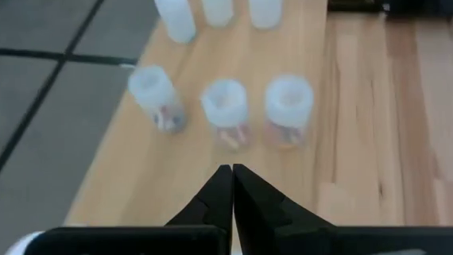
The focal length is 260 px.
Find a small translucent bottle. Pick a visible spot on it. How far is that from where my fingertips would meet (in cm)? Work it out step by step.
Where the fingertips would meet: at (230, 176), depth ≈ 11.0 cm
Small translucent bottle: at (152, 90), depth ≈ 19.4 cm
Ahead = object depth − fingertip depth = 19.4 − 11.0 = 8.4 cm
Right of the fingertips ≈ -5.1 cm
Down from the fingertips ≈ -5.0 cm
Total distance = √(ahead² + right² + down²) = √(8.4² + (-5.1)² + (-5.0)²) = 11.0 cm
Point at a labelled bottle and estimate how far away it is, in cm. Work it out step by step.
Location: (263, 16)
Edges: (249, 7), (282, 7)
Apparent size = 282 − 249 = 33 px
True size ≈ 3.3 cm
Distance from the camera = focal length × true size / apparent size = 260 × 3.3 / 33 = 26.0 cm
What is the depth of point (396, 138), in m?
0.339
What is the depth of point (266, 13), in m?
0.260
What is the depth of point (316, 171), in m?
0.340
